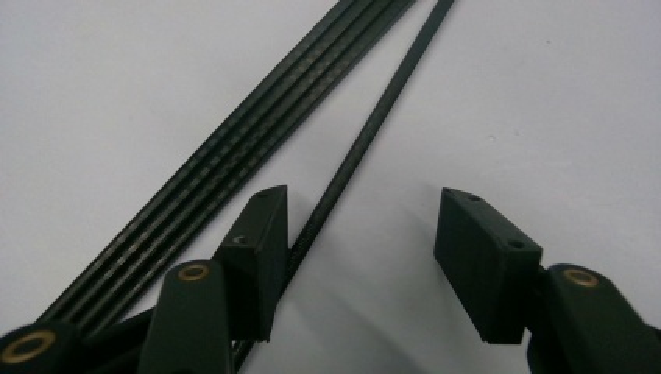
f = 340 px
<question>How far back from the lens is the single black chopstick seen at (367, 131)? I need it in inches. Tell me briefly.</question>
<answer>It's 4.9 in away.</answer>
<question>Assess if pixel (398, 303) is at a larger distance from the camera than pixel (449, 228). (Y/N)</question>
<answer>Y</answer>
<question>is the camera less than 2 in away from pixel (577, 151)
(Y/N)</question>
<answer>N</answer>
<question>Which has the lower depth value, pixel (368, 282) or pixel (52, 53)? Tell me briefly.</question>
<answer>Pixel (368, 282) is closest.</answer>
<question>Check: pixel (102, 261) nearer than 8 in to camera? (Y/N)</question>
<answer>Y</answer>
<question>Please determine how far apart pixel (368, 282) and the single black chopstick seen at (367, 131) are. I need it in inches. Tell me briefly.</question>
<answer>2.1 in</answer>
